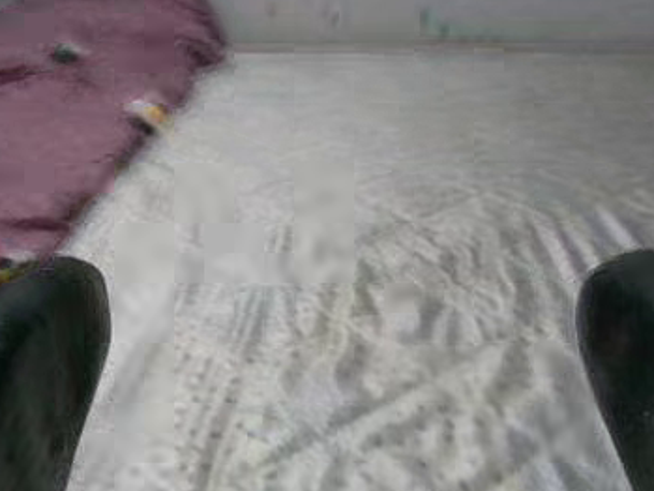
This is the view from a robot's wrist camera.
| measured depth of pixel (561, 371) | 0.549 metres. |
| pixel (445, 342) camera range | 0.586 metres. |
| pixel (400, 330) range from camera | 0.600 metres. |
